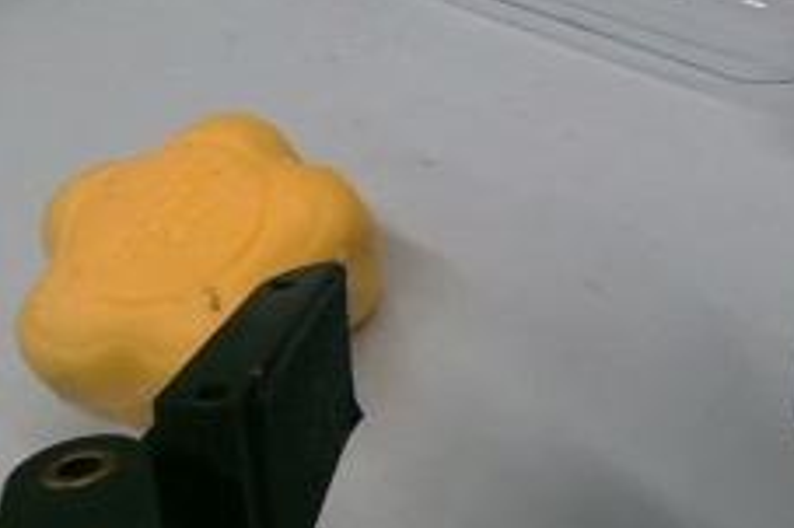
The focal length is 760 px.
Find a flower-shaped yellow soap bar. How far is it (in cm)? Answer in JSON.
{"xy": [187, 222], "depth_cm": 13.3}
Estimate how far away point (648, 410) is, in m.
0.14
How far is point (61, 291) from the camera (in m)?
0.13
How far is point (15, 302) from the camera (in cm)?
17.4
